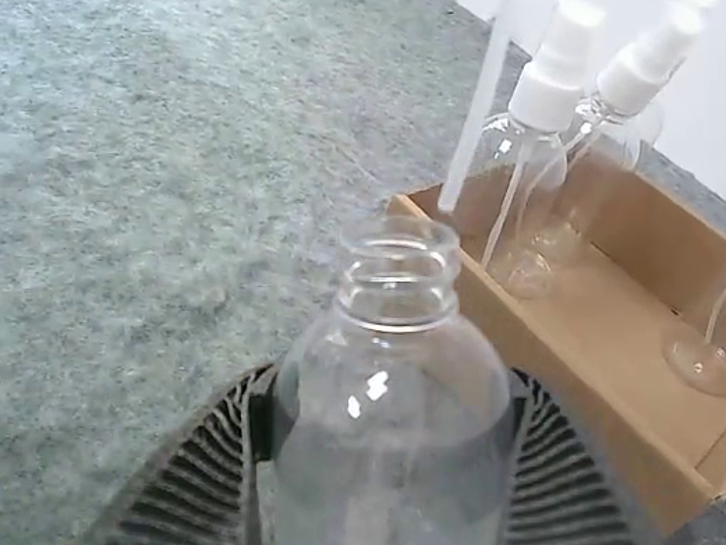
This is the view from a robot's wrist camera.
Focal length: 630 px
Query: Depth-wise, the point at [315, 361] or the point at [470, 312]: which comes first? Return JSON.
Result: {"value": "point at [315, 361]"}
Query: Find the distance between the point at [179, 240] and the camera. In cm, please. A rough figure will do. Return JSON.
Result: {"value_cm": 29}
Query: Q: distance between the point at [206, 152] and the point at [179, 240]? In cm, please. A rough figure will do. Return JSON.
Result: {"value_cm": 7}
